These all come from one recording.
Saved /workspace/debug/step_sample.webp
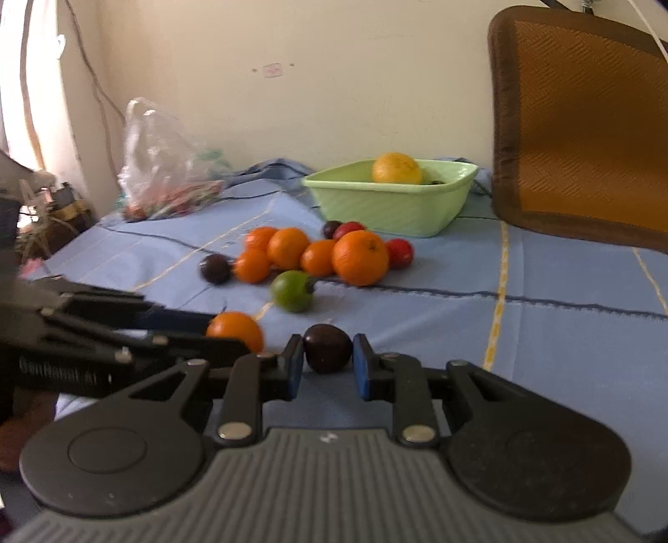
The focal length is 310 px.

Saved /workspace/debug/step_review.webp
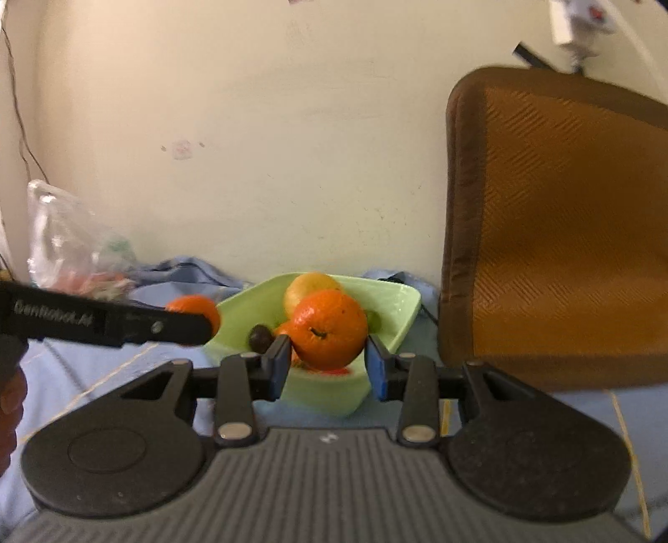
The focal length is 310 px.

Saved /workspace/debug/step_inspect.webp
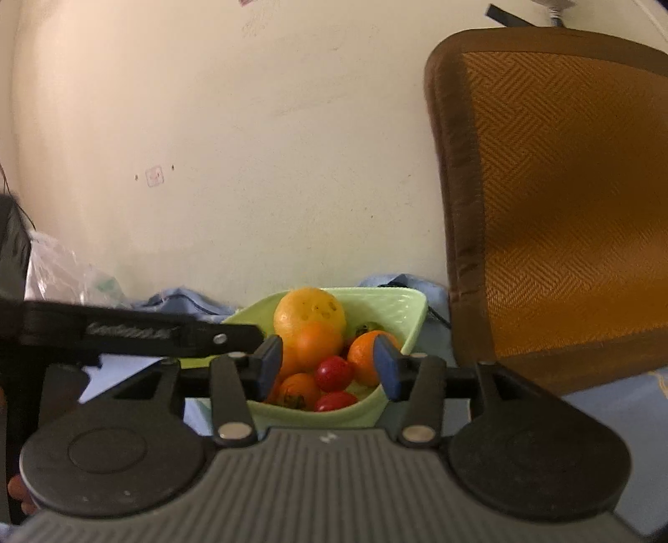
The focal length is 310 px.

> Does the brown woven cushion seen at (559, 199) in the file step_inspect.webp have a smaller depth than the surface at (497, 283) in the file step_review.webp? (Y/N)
Y
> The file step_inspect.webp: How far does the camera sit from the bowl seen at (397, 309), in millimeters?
275
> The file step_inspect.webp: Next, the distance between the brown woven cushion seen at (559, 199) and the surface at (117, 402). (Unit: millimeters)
326
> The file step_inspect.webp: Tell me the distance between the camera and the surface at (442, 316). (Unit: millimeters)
290
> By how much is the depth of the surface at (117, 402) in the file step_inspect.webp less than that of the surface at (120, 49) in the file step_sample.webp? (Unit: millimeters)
480
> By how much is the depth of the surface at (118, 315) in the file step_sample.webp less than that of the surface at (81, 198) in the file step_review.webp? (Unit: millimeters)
340
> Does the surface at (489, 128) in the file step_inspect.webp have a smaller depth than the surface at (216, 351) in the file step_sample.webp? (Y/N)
N
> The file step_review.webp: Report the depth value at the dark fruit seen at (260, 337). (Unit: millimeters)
281
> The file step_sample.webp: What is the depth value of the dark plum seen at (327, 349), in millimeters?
140
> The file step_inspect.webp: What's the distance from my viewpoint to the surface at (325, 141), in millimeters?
293
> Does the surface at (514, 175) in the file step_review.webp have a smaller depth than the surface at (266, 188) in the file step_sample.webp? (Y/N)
Y
